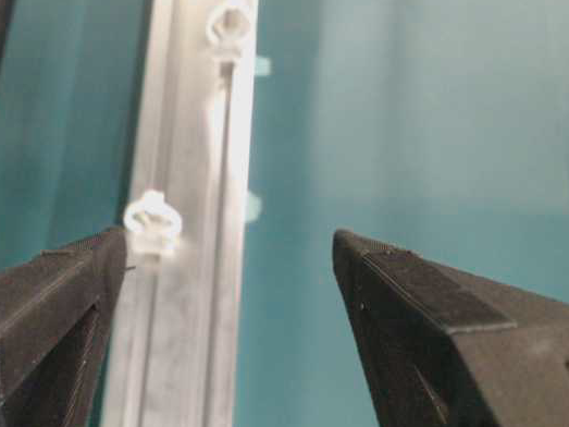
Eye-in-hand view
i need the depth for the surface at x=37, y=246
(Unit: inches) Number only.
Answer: 14.0
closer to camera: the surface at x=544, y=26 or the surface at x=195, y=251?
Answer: surface at x=195, y=251
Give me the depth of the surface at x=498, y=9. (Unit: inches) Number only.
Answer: 18.0
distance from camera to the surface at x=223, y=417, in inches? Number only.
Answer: 13.1
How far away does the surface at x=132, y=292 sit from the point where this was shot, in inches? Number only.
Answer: 13.5
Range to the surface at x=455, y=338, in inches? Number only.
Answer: 3.4
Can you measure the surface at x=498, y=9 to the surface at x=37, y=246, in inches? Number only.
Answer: 12.8
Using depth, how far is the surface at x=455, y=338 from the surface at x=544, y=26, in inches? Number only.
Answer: 16.6
